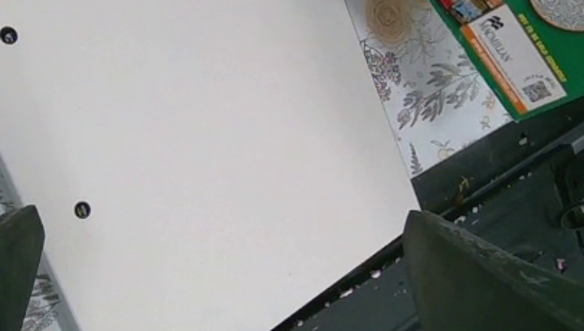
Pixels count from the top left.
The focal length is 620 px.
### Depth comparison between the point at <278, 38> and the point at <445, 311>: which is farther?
the point at <278, 38>

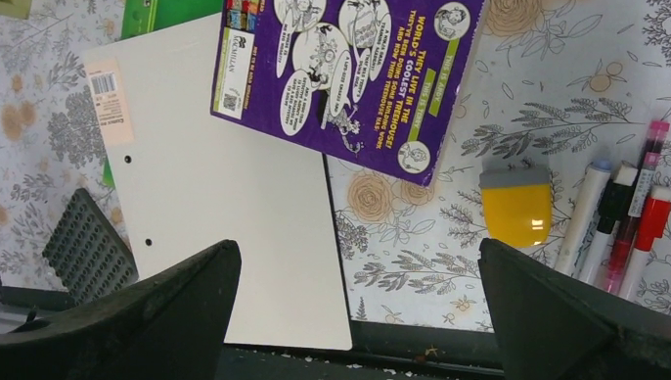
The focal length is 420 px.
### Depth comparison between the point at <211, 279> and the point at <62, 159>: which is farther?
the point at <62, 159>

